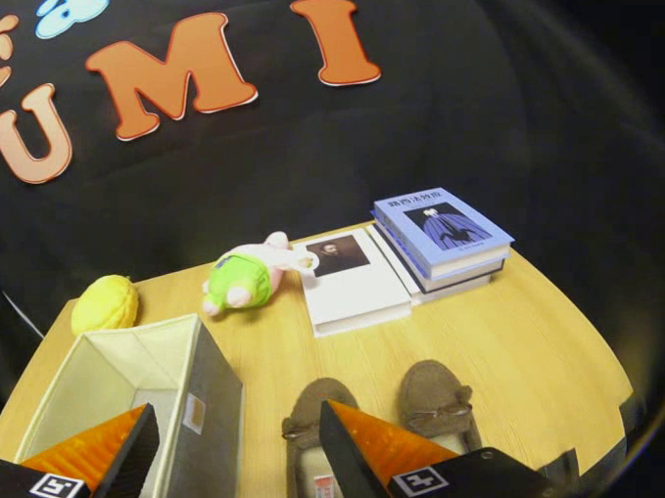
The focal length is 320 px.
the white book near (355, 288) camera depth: 51.8 cm
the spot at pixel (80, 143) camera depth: 58.8 cm
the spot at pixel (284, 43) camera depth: 60.4 cm
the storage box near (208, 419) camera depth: 24.8 cm
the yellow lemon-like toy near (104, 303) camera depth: 50.4 cm
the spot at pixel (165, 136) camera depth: 64.4 cm
